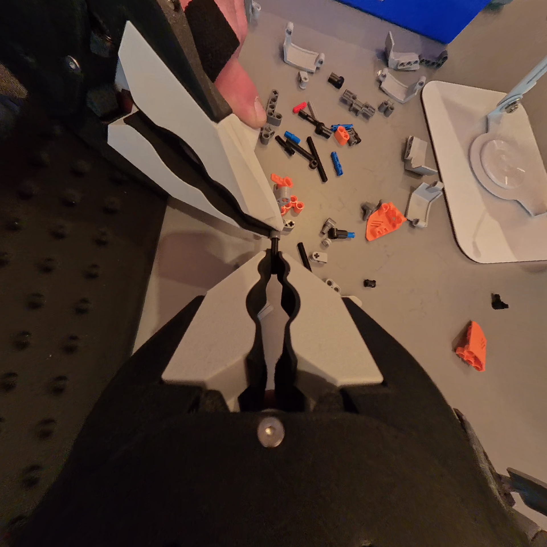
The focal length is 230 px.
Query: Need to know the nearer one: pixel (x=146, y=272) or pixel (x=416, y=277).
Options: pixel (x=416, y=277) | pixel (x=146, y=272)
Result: pixel (x=146, y=272)
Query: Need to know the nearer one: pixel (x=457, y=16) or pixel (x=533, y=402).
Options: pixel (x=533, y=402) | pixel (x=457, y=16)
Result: pixel (x=533, y=402)
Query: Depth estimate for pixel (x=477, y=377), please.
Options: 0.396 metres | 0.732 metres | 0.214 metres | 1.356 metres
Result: 0.214 metres
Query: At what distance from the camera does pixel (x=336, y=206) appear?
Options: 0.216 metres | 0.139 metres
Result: 0.216 metres
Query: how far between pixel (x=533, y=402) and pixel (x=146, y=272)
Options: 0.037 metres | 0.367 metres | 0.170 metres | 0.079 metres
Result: 0.367 metres
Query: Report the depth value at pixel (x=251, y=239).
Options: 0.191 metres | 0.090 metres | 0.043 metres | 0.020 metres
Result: 0.191 metres
